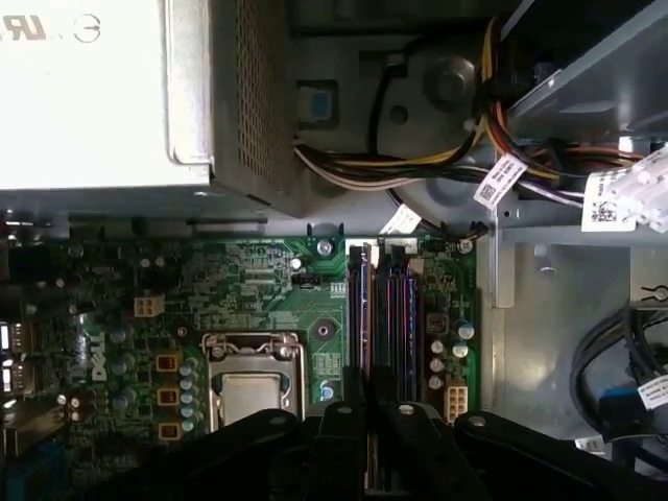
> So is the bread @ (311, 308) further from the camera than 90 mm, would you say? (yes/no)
I can't tell, because I don't see any bread.
> Give the pixel coordinates of the motherboard.
(262, 293)
